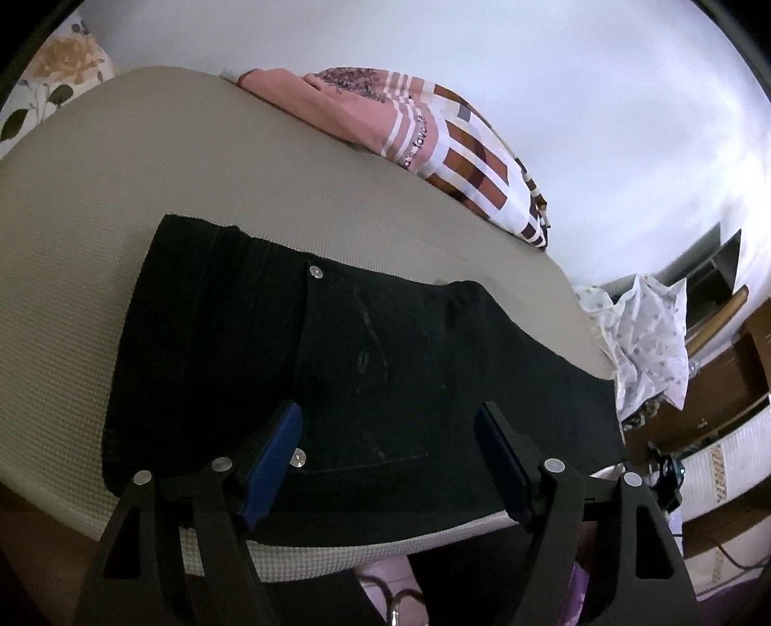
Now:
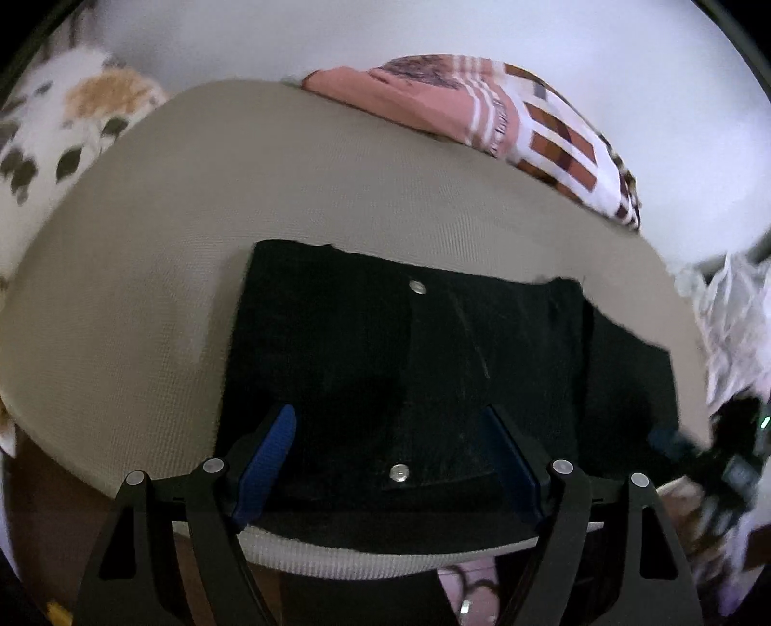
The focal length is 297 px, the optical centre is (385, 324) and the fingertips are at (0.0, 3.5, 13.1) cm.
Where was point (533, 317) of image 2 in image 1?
[431, 313]
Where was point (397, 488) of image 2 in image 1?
[299, 473]
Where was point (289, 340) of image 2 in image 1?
[184, 317]
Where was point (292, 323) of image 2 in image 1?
[188, 299]
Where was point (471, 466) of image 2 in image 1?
[371, 453]
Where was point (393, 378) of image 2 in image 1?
[289, 361]
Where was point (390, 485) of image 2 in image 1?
[291, 471]
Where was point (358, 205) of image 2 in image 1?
[269, 199]
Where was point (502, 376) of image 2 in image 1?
[400, 368]
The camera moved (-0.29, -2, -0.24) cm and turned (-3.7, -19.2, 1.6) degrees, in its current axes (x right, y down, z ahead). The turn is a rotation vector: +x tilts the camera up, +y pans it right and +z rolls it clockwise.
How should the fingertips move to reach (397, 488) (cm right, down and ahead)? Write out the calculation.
Same point in image 1: (299, 473)
Lens distortion: noticeable, but triangulation still works here
With the camera's turn undone = (299, 473) rotated by (3.7, 19.2, -1.6) degrees = (405, 446)
Disparity in y = 446 - 488 = -42 px
Pixels from centre = 446 - 324 = 122 px
Depth = (focal length * move down - pixels from centre * move ahead) / disparity = (297 * (-2) - 122 * (-0.24)) / (-42) = (-594 - (-29.28)) / (-42) = -564.72 / (-42) = 13.4 cm
Right of the camera ≈ 0.6 cm
Down from the camera ≈ 8.2 cm
Offset = (right, down, depth) - fingertips = (0.6, 8.2, 13.4) - (0.0, 3.5, 13.1) = (0.6, 4.7, 0.3) cm
If I closed now, would that point be between the fingertips? no
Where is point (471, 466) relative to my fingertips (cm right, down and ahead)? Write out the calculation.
Same point in image 1: (371, 453)
Lens distortion: too large to triangulate
Depth by eye ≈ 16.0 cm
Right of the camera ≈ 5.2 cm
Down from the camera ≈ 8.6 cm
Offset = (right, down, depth) - fingertips = (5.2, 8.6, 16.0) - (0.0, 3.5, 13.1) = (5.2, 5.1, 2.9) cm
If I closed now, would that point be between the fingertips? no
